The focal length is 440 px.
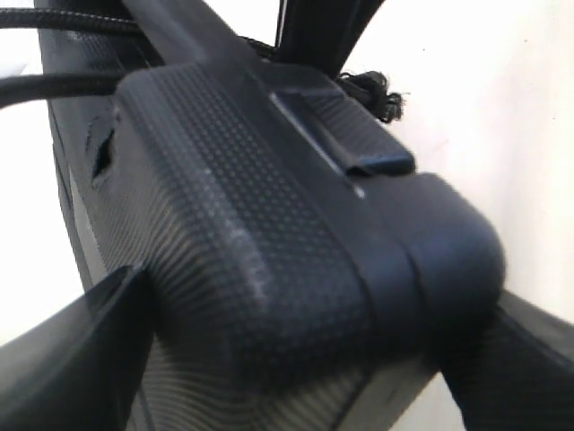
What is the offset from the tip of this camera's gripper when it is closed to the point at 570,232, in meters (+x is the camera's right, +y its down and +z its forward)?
(0.153, -0.012, 0.123)

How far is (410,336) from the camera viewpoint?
76 mm

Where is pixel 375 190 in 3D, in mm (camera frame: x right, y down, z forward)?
(18, -1, 87)

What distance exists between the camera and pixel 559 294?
23.0 centimetres

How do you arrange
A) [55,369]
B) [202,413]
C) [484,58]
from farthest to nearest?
[484,58] > [202,413] > [55,369]

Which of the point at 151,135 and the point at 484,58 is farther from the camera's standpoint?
the point at 484,58

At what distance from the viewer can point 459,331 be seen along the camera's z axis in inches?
3.35

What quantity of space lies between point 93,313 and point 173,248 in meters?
0.020

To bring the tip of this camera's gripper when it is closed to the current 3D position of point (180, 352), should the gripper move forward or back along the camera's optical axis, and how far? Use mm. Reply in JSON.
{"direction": "back", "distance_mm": 28}

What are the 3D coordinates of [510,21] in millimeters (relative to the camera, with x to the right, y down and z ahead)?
(168, -129, 333)

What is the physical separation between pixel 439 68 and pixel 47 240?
13.44 inches

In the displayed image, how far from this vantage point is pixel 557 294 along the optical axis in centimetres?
22.9

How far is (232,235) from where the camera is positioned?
76 millimetres

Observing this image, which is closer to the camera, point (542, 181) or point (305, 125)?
point (305, 125)

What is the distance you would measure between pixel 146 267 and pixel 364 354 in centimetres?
5.6

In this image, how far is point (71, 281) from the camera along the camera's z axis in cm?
33.8

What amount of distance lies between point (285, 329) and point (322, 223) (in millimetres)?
20

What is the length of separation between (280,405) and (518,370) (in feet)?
0.124

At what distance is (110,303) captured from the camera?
0.296 ft

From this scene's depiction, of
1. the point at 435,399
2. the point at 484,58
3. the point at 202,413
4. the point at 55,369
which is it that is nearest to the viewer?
the point at 55,369

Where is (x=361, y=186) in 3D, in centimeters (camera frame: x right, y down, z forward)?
(1.5, -0.2, 8.7)

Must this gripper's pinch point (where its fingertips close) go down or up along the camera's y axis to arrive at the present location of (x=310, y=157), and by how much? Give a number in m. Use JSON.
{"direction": "up", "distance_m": 0.040}

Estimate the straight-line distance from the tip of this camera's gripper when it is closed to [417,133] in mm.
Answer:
223

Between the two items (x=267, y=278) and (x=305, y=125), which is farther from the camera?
(x=305, y=125)

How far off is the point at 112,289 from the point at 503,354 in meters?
0.077

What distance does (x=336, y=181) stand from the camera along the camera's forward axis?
0.283ft

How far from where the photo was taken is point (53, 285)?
342 mm
